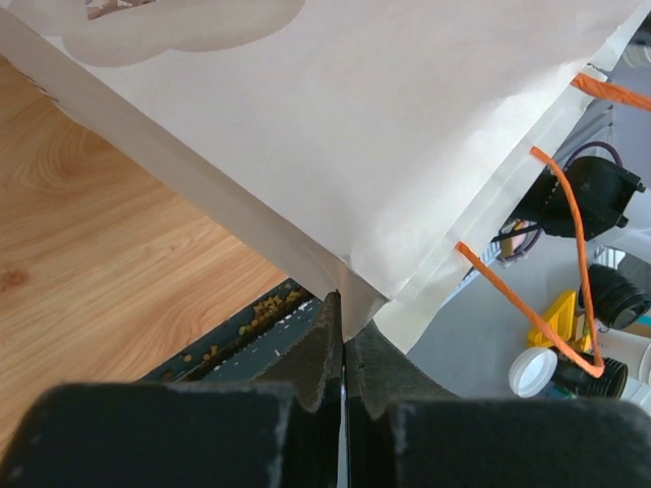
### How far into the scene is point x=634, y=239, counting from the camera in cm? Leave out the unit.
45.3

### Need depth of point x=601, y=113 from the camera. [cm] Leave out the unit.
68.9

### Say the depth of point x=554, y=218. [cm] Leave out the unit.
48.8

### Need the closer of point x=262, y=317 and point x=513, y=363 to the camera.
point x=262, y=317

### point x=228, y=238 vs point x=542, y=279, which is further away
point x=542, y=279

